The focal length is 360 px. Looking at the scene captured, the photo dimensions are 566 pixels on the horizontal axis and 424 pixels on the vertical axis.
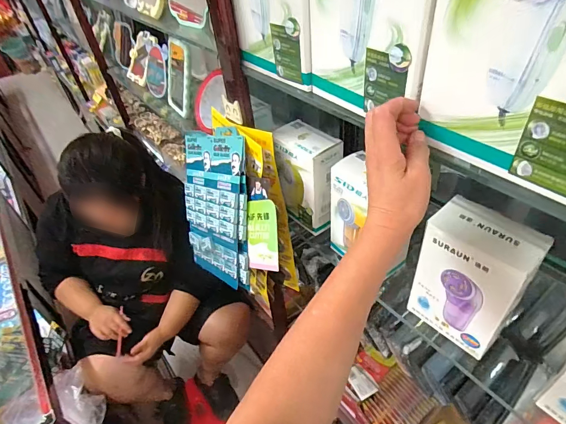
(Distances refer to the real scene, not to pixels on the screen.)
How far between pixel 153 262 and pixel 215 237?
1.767ft

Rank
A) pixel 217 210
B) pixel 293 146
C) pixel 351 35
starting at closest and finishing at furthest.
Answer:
pixel 351 35 < pixel 293 146 < pixel 217 210

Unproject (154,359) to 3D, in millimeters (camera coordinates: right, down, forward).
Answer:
(-432, 494, 1216)

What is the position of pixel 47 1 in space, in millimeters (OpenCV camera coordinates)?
(-1456, -1302, 2243)

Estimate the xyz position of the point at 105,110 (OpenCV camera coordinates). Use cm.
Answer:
(-110.8, -63.3, 226.1)

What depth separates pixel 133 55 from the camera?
1373mm

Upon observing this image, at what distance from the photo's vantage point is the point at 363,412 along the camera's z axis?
0.941 metres

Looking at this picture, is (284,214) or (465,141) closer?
(465,141)

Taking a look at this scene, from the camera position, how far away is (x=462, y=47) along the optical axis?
0.295 m

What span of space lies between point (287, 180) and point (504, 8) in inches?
18.13

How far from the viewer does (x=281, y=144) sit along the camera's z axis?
0.629m

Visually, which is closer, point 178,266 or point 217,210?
point 217,210

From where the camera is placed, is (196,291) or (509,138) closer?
(509,138)

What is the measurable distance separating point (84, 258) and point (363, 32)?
1.045 meters

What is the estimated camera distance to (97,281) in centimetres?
114.4

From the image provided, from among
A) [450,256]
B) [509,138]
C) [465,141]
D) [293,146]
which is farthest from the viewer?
[293,146]

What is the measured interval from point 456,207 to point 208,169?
1.484ft

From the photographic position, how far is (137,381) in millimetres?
1190

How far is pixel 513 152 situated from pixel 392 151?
0.320 ft

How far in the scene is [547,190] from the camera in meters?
0.300

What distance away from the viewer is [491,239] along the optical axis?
41.6 centimetres

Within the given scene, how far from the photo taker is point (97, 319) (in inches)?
42.86

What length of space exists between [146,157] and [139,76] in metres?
0.509
